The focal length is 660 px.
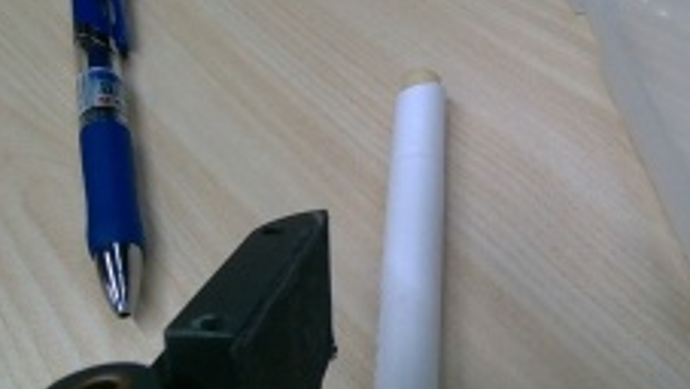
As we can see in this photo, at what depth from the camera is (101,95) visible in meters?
0.186

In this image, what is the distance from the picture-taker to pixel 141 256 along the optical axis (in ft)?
0.525

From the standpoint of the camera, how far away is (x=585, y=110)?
161 millimetres

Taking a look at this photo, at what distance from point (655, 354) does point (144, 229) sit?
0.117 m

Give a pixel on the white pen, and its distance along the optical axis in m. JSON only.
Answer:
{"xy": [405, 299], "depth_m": 0.133}

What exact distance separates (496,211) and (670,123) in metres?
0.050

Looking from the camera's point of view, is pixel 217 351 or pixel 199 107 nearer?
pixel 217 351

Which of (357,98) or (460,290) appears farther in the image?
(357,98)

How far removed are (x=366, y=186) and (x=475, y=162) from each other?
0.090 ft

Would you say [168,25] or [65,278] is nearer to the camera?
[65,278]

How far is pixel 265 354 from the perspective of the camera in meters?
0.073

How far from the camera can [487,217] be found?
0.493ft

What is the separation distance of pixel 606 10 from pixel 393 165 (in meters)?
0.081

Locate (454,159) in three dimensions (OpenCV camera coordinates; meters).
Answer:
(0.027, -0.009, 0.162)

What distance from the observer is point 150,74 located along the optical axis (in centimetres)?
20.3

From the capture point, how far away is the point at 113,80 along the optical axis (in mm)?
191

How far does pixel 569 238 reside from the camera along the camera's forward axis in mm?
142

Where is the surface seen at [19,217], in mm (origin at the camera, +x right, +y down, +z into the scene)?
(-80, 6, 181)
